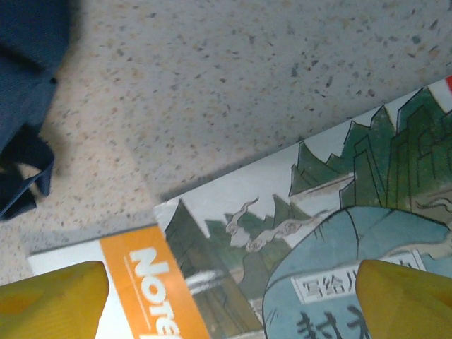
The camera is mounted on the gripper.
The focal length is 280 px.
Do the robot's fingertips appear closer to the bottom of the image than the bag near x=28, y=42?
Yes.
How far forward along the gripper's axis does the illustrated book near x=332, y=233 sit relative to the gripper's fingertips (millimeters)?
33 millimeters from the fingertips.
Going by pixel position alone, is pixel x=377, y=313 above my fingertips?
No.
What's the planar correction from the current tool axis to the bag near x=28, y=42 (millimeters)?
You'd move 103 millimeters left and 70 millimeters up.
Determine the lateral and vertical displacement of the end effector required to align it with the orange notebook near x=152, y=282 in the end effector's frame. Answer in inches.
You'd move 1.9 inches left and 2.6 inches down.
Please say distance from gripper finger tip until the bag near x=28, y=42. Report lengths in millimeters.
That's about 151 millimeters.
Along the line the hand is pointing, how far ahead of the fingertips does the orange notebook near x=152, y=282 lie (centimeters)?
Roughly 5.5 centimeters ahead of the tips.
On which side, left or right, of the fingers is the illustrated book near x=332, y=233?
Easy: right.
